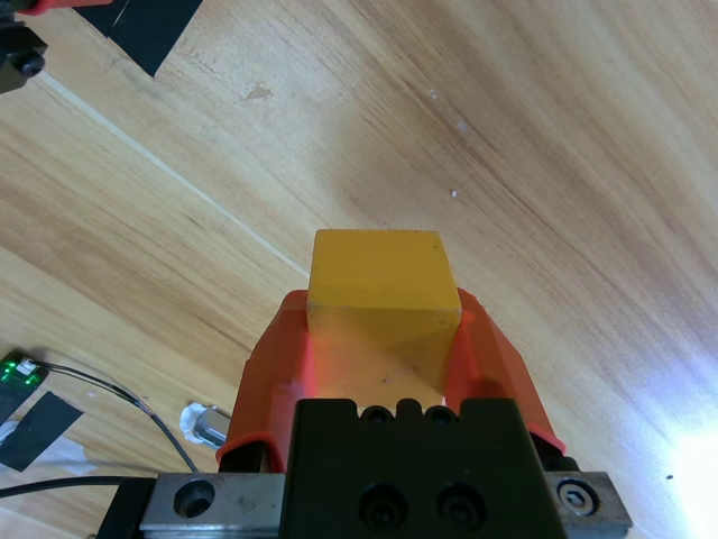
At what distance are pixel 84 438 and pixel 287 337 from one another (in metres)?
0.253

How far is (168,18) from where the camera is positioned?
0.164 meters

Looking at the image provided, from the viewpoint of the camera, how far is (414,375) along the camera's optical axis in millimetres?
135

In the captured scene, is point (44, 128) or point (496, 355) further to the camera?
point (44, 128)

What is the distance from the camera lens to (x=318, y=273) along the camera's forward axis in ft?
0.420

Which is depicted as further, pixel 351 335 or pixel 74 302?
pixel 74 302

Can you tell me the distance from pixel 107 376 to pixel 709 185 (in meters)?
0.331

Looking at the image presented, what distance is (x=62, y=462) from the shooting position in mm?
301

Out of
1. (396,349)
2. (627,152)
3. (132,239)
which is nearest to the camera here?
(396,349)

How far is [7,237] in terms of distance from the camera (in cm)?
21.2

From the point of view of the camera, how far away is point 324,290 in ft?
0.404

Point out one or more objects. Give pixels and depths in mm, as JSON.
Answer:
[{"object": "black tape", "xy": [158, 27], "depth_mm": 166}, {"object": "yellow cube", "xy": [384, 294], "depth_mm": 122}]

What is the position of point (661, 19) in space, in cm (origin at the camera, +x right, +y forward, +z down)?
(11.4, 16.4, -9.7)

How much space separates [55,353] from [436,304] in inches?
9.36

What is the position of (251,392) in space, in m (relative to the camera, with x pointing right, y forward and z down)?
(-0.024, 0.100, 0.026)

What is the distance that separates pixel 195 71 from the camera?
17.3 centimetres

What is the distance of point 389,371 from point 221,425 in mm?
176

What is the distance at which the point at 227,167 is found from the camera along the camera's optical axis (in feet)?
0.636
